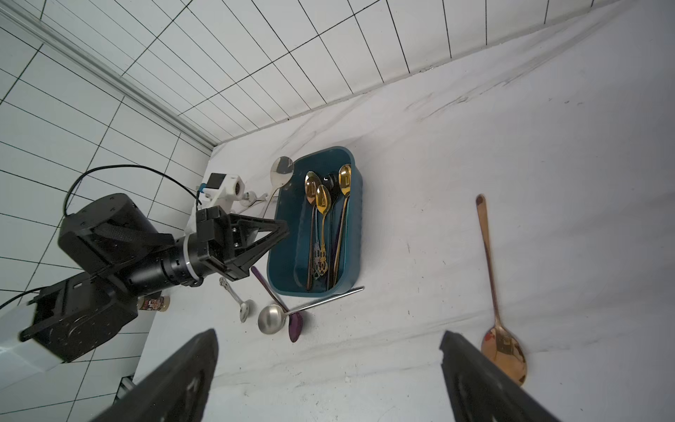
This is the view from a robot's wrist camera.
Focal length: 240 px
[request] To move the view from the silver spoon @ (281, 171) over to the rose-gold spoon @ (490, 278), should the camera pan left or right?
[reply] Right.
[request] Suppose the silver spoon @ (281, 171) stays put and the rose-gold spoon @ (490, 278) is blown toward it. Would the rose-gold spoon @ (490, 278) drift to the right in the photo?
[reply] No.
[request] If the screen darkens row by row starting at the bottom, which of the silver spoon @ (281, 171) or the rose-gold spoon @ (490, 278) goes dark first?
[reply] The rose-gold spoon.
